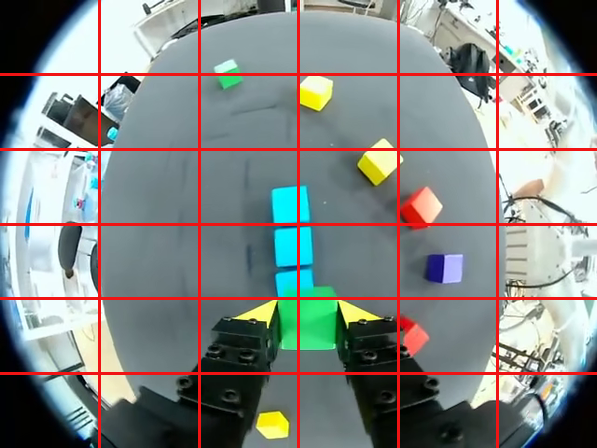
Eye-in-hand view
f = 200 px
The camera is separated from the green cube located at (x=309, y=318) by 0.092 meters.
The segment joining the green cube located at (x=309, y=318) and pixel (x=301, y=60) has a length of 0.331 meters.
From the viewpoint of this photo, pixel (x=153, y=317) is 0.178 meters away.
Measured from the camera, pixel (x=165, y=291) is 0.183 meters away.
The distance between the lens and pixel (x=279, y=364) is 0.177 meters.
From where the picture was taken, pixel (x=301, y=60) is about 0.221 meters away.
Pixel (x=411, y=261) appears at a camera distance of 0.190 meters.
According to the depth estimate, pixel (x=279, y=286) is 0.157 meters from the camera.
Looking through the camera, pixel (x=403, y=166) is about 0.202 meters away.
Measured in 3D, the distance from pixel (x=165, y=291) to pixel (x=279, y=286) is 0.154 meters.
